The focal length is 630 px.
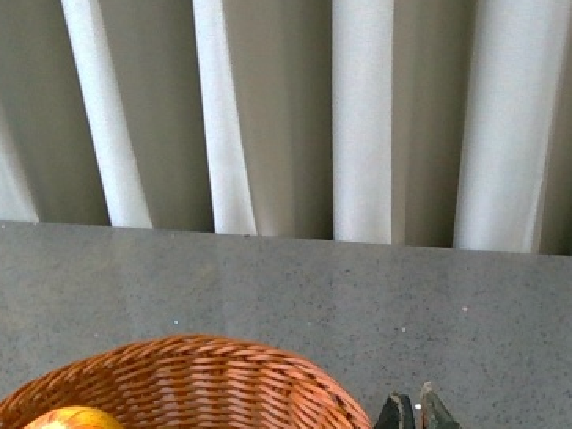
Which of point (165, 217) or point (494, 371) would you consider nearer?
point (494, 371)

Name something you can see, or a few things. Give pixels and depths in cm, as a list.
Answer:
- apple basket (214,354): 39.6 cm

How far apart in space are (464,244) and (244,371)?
1.163 feet

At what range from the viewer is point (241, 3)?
55.7 centimetres

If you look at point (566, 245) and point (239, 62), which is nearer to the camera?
point (239, 62)

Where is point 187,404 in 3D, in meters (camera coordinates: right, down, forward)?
(-0.063, 0.123, 0.402)

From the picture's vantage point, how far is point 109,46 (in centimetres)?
59.7

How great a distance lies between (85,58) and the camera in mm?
613

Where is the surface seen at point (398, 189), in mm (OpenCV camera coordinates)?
(114, -25, 632)

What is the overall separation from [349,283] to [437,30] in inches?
9.78

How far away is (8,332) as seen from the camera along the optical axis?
1.820 feet

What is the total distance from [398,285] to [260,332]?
14.6 cm

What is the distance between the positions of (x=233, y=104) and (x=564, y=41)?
0.297 meters

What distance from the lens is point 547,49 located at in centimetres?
53.2

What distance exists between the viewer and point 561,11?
20.33 inches

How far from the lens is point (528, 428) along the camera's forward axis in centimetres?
41.3

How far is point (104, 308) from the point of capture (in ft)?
1.904

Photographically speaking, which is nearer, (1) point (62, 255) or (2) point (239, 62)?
(2) point (239, 62)
